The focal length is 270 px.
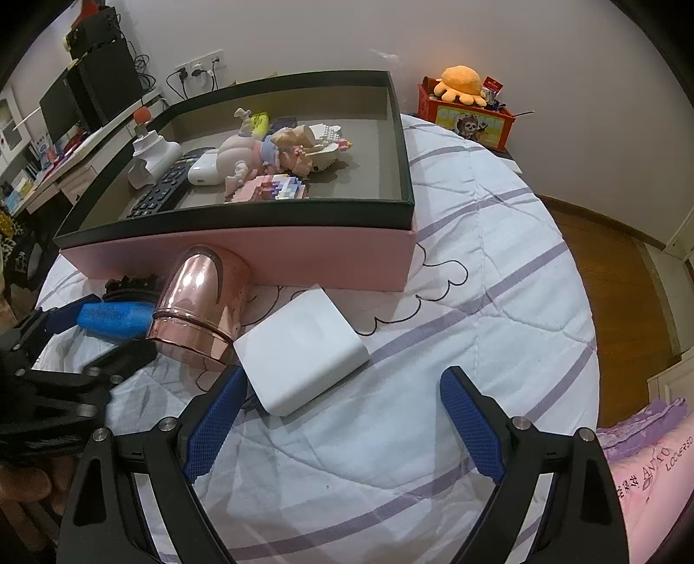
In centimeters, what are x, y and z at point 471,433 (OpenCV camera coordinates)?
(4.7, 4.9, 8.0)

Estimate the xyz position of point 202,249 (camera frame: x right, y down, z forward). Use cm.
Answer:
(-7.0, -2.4, 12.0)

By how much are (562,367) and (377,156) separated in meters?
0.206

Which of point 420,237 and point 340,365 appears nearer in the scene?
point 340,365

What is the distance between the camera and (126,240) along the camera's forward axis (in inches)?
4.65

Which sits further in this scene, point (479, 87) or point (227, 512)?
point (479, 87)

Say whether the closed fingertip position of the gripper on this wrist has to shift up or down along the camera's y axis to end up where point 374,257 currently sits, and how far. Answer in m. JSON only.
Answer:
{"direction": "up", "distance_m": 0.054}

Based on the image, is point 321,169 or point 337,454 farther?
point 321,169

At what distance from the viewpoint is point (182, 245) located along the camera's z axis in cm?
12.0

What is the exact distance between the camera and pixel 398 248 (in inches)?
4.39

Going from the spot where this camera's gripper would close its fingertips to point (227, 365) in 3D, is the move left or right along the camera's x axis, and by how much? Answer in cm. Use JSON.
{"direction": "left", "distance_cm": 5.5}

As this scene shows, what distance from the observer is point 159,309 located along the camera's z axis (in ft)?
0.339

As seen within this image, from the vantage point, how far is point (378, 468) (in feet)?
0.320

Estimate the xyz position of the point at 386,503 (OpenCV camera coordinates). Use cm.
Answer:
(1.9, 8.8, 8.9)

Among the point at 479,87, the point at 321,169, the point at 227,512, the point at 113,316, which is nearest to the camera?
the point at 227,512

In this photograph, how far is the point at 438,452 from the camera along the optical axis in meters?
0.099

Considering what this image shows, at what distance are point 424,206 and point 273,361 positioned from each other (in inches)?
5.42

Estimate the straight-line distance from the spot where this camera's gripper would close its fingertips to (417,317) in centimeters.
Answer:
4.5

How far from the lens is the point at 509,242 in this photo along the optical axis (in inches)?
5.93

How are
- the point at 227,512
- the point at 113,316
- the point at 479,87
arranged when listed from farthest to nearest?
1. the point at 479,87
2. the point at 113,316
3. the point at 227,512

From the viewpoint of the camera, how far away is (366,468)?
9.8 centimetres

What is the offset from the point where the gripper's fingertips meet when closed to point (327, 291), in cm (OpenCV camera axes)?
(-0.9, -4.0, 1.5)

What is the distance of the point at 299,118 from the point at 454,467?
13.05 inches

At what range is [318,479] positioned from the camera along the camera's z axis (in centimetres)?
9.7

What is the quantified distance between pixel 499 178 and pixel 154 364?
29.1cm

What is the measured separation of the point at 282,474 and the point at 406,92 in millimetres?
1127

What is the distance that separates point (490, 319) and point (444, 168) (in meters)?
0.133
